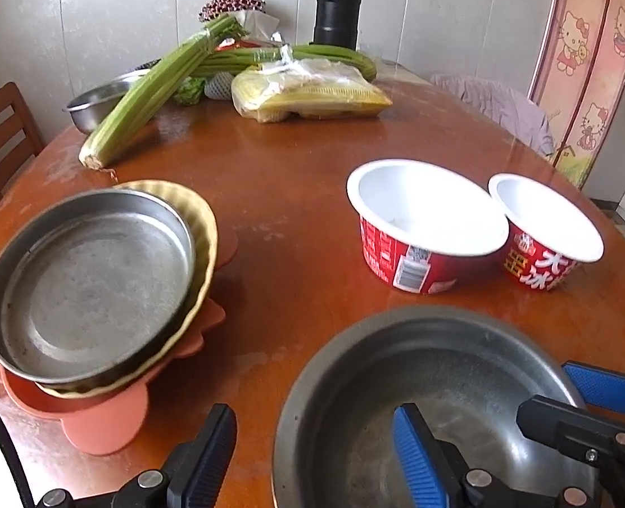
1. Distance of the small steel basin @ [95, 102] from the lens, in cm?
About 40.1 centimetres.
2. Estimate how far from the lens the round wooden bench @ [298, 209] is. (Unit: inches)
About 11.4 inches.
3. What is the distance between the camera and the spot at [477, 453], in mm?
About 136 millimetres.
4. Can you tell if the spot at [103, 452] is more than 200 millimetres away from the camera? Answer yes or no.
No.
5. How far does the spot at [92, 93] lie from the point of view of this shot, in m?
About 0.477 metres.
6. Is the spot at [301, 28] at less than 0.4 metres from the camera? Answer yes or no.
No.
